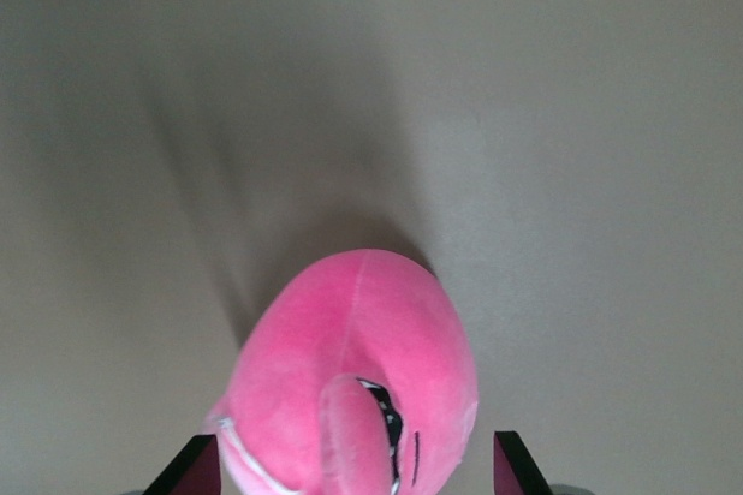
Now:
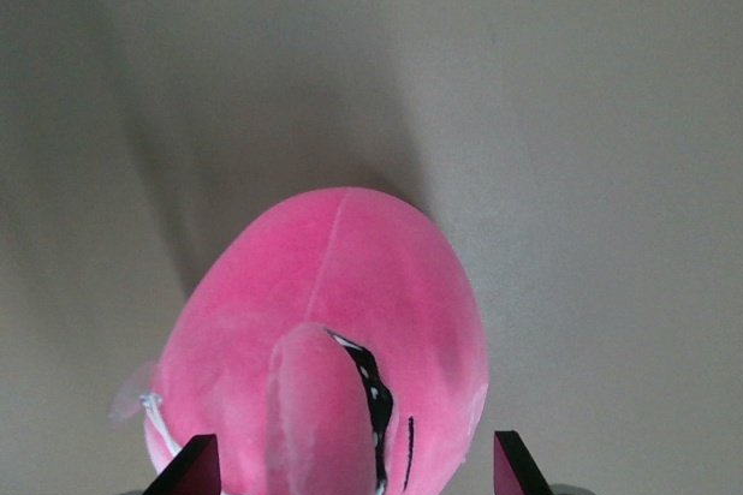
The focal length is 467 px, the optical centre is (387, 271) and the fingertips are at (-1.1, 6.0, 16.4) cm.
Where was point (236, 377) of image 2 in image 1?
[291, 407]
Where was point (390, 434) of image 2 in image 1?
[401, 445]
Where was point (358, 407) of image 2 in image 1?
[381, 432]
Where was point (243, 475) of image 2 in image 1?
[299, 476]
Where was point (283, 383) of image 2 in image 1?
[331, 418]
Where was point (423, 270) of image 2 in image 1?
[424, 322]
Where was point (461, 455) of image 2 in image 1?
[457, 458]
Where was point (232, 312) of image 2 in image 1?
[284, 358]
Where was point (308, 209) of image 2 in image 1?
[335, 275]
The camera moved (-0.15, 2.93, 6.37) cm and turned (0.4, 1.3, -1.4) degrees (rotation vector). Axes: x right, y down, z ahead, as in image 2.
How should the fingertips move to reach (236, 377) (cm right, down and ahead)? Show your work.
Same point in image 1: (291, 407)
Lens distortion: small
Without the rotation = (291, 407) rotated by (-0.4, -1.3, 1.4) degrees = (276, 409)
Parallax in x = 276 - 236 = 40 px
Pixels from centre = 276 - 387 = -111 px
Depth = (focal length * move right - pixels from centre * move ahead) / parallax = (467 * (-0.15) - (-111) * 6.37) / 40 = (-70.05 - (-707.07)) / 40 = 637.02 / 40 = 15.9 cm
Right of the camera = (x - centre x) * depth / focal length = (236 - 387) * 15.9 / 467 = -5.1 cm
Down from the camera = (y - centre y) * depth / focal length = (377 - 271) * 15.9 / 467 = 3.6 cm
Offset = (right, down, depth) - fingertips = (-5.1, 3.6, 15.9) - (-1.1, 6.0, 16.4) = (-4.0, -2.4, -0.5) cm
Would closing now pinch that exact spot? no
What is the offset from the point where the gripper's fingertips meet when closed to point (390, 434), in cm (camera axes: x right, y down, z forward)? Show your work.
Same point in image 1: (401, 445)
Lens distortion: small
Without the rotation = (401, 445) rotated by (-0.4, -1.3, 1.4) degrees = (386, 449)
Parallax in y = 449 - 434 = 15 px
Pixels from centre = 449 - 271 = 178 px
Depth = (focal length * move down - pixels from centre * move ahead) / parallax = (467 * 2.93 - 178 * 6.37) / 15 = (1368.31 - 1133.86) / 15 = 234.45 / 15 = 15.6 cm
Right of the camera = (x - centre x) * depth / focal length = (390 - 387) * 15.6 / 467 = 0.1 cm
Down from the camera = (y - centre y) * depth / focal length = (434 - 271) * 15.6 / 467 = 5.4 cm
Offset = (right, down, depth) - fingertips = (0.1, 5.4, 15.6) - (-1.1, 6.0, 16.4) = (1.2, -0.6, -0.8) cm
Would closing now pinch that exact spot? yes
